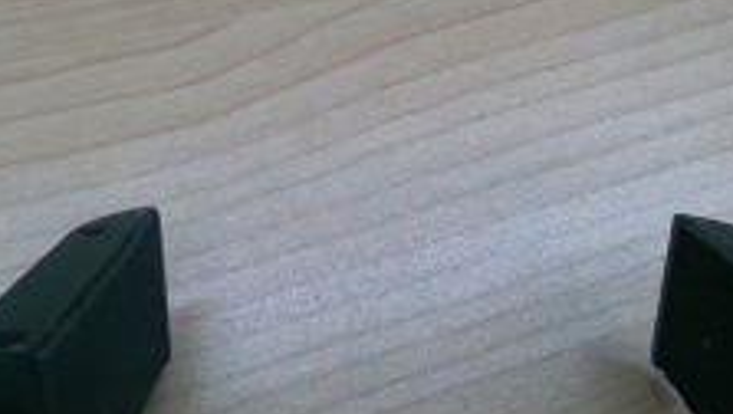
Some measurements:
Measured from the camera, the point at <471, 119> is 133 mm away.
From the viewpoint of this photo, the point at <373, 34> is 142 mm away.
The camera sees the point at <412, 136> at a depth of 131 mm.
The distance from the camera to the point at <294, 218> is 121 mm.
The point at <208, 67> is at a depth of 135 mm.
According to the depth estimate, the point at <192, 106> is 131 mm from the camera.
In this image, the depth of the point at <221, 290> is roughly 114 mm.
